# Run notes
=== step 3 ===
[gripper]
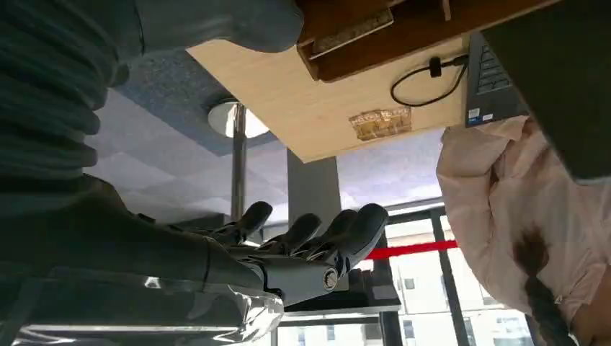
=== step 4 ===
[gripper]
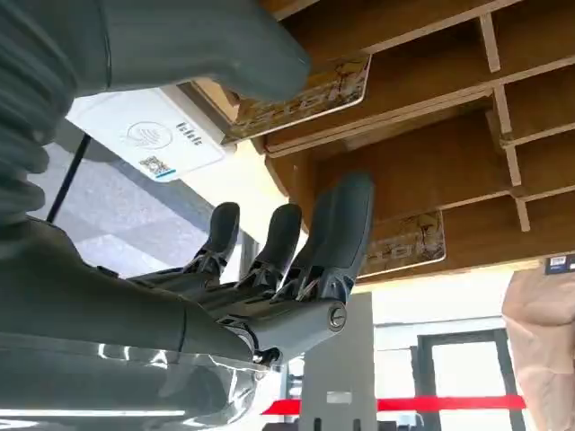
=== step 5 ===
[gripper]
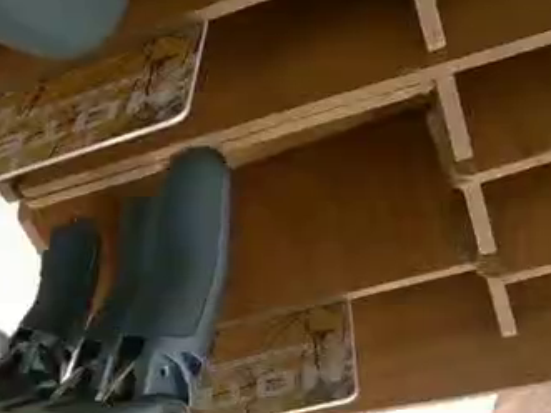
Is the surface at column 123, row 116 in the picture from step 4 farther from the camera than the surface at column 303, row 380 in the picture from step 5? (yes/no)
yes

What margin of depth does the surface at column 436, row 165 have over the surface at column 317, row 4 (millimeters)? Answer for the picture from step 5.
26

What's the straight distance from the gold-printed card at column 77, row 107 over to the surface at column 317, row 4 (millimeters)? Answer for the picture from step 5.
64

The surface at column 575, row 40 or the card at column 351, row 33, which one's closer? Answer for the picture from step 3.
card at column 351, row 33

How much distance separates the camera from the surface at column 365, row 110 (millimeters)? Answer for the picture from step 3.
511

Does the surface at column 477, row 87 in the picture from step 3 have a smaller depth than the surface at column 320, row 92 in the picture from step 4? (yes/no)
no

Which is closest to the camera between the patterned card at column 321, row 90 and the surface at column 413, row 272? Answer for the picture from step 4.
patterned card at column 321, row 90

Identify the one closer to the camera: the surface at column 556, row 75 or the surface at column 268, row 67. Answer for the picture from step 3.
surface at column 556, row 75

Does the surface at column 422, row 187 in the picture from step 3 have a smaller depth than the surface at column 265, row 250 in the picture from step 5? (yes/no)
no

